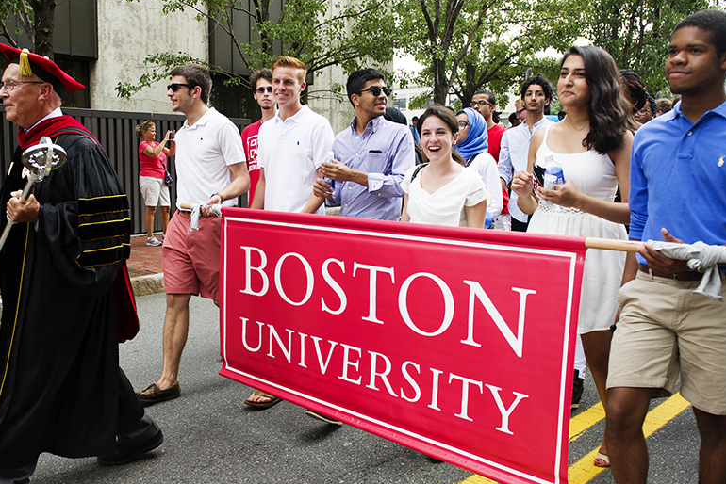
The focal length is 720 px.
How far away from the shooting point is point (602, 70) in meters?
3.54

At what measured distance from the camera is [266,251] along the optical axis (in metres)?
3.57

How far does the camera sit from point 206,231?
184 inches

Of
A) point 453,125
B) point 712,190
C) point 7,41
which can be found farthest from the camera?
point 7,41

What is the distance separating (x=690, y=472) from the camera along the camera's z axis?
358cm

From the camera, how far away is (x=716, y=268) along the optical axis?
2424mm

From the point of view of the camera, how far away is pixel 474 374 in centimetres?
275

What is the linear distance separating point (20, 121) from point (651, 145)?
267 centimetres

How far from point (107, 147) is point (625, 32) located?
15307 mm

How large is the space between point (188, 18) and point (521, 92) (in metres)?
11.2

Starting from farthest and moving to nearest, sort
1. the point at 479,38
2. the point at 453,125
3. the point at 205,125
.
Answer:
the point at 479,38
the point at 205,125
the point at 453,125

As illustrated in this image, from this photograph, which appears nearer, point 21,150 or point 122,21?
point 21,150

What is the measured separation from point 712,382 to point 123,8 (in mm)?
14453

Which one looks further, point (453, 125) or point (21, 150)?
point (453, 125)

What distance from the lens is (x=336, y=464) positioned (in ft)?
11.7

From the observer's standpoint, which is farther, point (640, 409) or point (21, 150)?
point (21, 150)

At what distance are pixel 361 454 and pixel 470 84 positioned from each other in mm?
23496

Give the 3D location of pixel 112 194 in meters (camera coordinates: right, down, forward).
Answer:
(-1.14, -0.22, 3.24)

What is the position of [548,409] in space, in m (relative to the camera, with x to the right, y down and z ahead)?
(0.65, 0.59, 2.55)

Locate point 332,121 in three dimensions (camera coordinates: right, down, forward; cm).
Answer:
(-85, -331, 1996)

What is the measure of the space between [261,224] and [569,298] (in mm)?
1662

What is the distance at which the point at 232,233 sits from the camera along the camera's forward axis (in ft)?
12.3

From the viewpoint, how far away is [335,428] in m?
4.04
